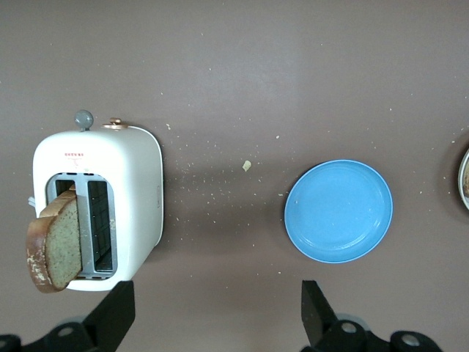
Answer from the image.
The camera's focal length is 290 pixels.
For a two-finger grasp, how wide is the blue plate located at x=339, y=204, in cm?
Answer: Maybe 19.6 centimetres.
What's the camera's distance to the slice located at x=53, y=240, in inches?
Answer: Somewhere near 12.6 inches.
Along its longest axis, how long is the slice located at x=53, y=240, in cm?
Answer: around 10.3 centimetres
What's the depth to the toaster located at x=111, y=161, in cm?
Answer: It's 35.7 centimetres away.
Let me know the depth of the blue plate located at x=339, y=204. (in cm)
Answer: 53.2 centimetres or so.
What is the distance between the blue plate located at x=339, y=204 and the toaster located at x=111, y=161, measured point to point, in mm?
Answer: Best guess: 399 millimetres.
